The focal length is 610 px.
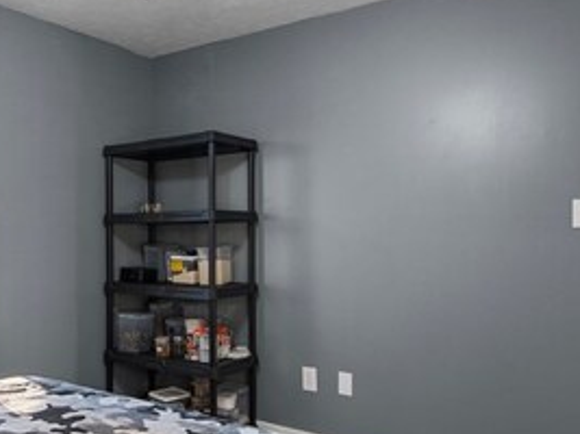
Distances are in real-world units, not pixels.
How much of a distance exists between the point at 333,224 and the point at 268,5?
1.22 meters

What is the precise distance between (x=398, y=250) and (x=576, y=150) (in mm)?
939

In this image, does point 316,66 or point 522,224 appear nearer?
point 522,224

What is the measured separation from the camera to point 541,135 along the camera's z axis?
2880 mm

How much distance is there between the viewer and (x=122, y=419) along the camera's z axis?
1.82 meters

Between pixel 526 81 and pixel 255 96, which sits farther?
pixel 255 96

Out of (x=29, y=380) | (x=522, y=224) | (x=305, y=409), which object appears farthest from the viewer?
(x=305, y=409)

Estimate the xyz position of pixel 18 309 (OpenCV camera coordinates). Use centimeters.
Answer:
(-147, 50, 317)

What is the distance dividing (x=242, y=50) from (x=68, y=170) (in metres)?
1.26

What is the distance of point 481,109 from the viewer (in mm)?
3032

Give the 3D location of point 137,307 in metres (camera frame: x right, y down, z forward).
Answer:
(-1.00, 0.59, 3.88)

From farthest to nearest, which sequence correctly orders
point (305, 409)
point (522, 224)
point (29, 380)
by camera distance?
point (305, 409)
point (522, 224)
point (29, 380)

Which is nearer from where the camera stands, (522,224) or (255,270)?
(522,224)

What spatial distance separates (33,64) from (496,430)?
121 inches

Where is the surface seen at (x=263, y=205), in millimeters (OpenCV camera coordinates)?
(-168, -64, 3667)

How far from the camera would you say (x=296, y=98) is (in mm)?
3557

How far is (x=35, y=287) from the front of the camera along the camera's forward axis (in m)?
3.26

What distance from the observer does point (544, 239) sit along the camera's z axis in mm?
2859

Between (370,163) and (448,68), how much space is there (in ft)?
1.99

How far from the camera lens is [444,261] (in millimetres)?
3097

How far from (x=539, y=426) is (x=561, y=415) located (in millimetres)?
111

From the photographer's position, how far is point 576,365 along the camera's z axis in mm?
2758

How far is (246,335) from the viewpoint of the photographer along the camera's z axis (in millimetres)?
3668
